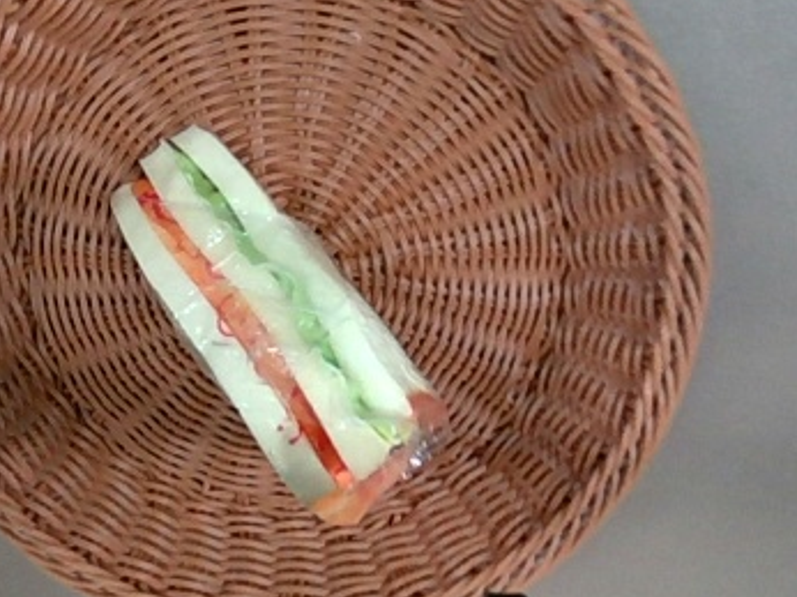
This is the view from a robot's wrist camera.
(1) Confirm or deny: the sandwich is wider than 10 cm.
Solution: No.
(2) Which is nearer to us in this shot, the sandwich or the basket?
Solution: The sandwich.
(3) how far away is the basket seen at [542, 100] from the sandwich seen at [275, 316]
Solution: ~13.4 cm.
